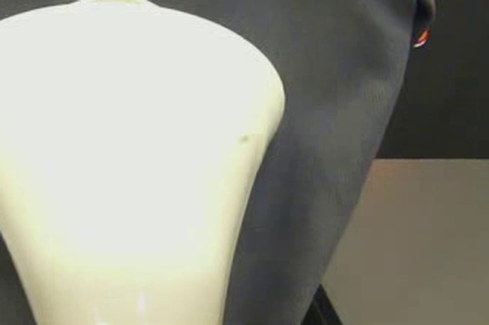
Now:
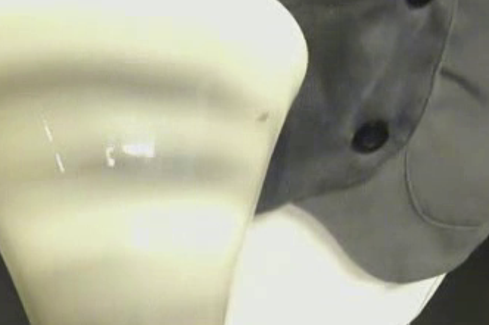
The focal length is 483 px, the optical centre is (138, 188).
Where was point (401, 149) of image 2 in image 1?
out of view
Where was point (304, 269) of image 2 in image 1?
out of view
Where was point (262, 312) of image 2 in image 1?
out of view
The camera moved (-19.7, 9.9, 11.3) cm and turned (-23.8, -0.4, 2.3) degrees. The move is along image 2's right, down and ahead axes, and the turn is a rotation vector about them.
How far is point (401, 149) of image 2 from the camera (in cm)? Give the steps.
In image 1: out of view, so can't triangulate
Estimated depth ≈ 17.7 cm
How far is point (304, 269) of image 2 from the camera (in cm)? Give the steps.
In image 1: out of view, so can't triangulate
Estimated depth ≈ 24.2 cm
